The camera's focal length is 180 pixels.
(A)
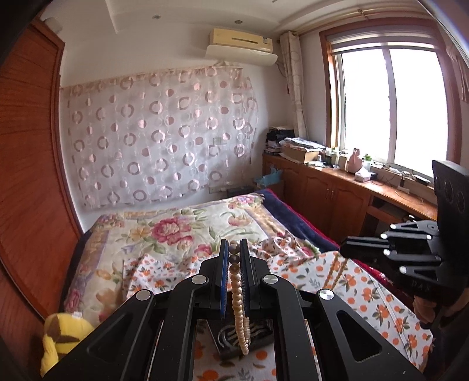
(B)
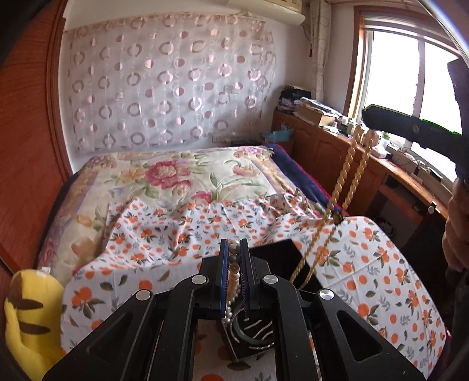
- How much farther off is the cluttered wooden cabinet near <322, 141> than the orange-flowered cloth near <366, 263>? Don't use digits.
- Four feet
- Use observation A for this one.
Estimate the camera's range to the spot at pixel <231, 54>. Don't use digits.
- Five feet
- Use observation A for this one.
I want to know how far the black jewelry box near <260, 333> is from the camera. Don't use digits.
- One foot
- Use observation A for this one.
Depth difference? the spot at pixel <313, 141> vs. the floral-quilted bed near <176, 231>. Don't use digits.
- Three feet
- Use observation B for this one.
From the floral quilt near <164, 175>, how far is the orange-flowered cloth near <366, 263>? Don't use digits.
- Three feet
